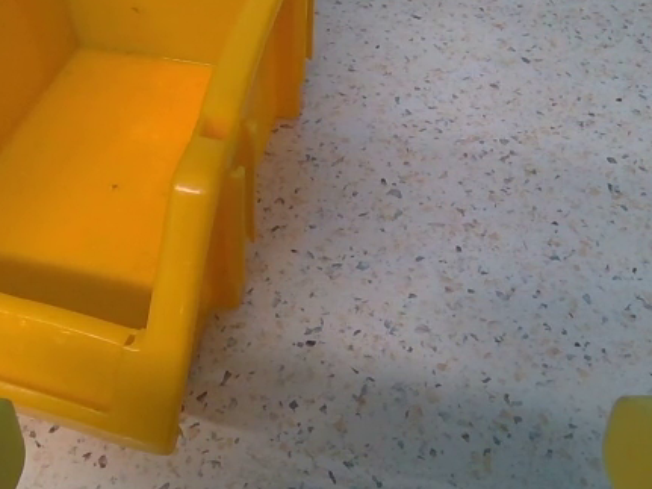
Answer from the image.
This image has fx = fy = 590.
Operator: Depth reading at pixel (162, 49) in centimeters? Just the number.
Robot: 25.3
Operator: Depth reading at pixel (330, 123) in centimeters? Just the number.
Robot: 24.4
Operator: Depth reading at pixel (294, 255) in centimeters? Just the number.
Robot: 20.5
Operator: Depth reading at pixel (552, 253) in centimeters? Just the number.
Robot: 21.1
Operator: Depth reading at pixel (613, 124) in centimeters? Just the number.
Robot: 25.2
